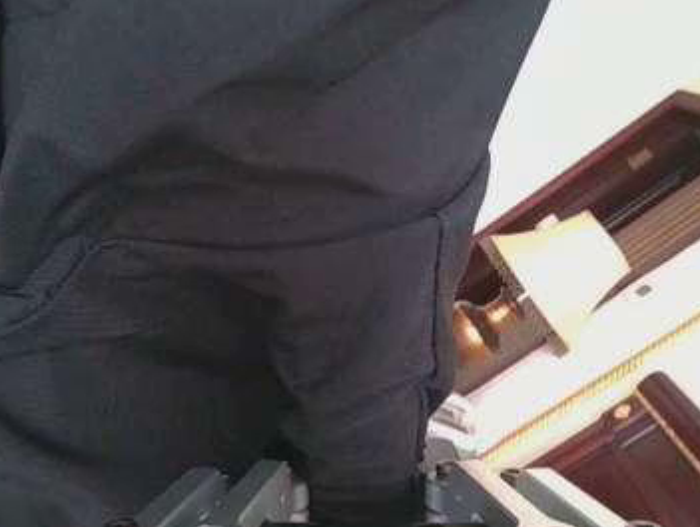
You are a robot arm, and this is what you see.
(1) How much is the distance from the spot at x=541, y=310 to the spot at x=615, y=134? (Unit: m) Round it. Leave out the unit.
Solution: 1.7
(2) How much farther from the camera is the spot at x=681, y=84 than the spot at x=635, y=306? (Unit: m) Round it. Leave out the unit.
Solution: 1.1
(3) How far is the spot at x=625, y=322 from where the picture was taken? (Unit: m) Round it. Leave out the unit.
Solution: 2.4
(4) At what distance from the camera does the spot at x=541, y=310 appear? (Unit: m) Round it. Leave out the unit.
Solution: 2.3
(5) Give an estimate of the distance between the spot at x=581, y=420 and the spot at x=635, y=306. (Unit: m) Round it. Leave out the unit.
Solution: 0.5
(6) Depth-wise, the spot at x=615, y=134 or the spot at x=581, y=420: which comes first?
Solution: spot at x=581, y=420
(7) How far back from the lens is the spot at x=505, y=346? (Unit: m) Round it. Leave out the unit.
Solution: 2.6
